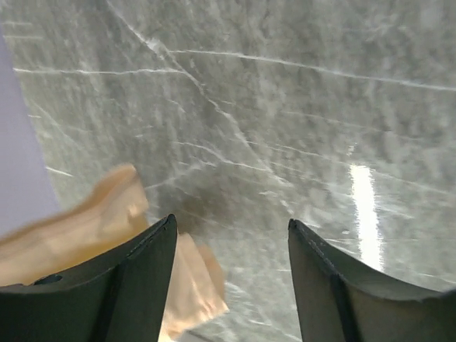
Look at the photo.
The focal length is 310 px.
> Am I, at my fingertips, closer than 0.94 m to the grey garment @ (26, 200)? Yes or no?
Yes.
